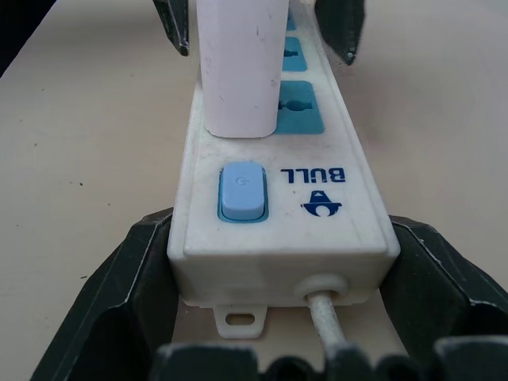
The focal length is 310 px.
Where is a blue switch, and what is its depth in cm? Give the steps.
Pixel: (242, 190)
Opposite edges: (219, 191), (266, 191)
Size in pixels = 266 - 219 = 47 px
Actual size ≈ 1.2 cm
Depth = focal length · actual size / size in pixels = 310 · 1.2 / 47 = 7.9 cm
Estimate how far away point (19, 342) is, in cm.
8.8
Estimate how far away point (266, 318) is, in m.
0.10
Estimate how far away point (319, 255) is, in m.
0.07
